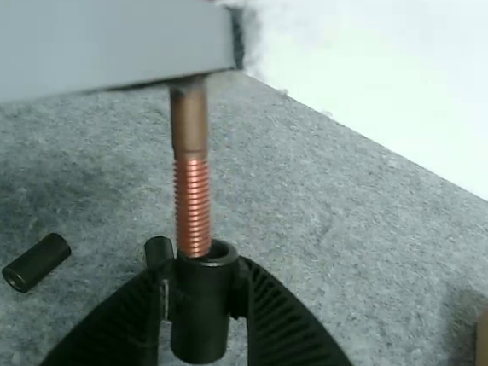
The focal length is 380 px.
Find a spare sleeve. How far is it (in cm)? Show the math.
Position in the image: (36, 262)
Edge pixels: (28, 250), (46, 275)
Size in pixels = sqrt((46 - 28)**2 + (275 - 250)**2) = 31 px
Actual size ~ 1.7 cm
Depth = focal length * actual size / size in pixels = 380 * 1.7 / 31 = 20.8 cm
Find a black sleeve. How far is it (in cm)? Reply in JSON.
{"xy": [200, 308], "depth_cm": 11.7}
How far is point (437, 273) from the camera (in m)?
0.301
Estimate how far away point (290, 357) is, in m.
0.085
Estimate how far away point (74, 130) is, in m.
0.333
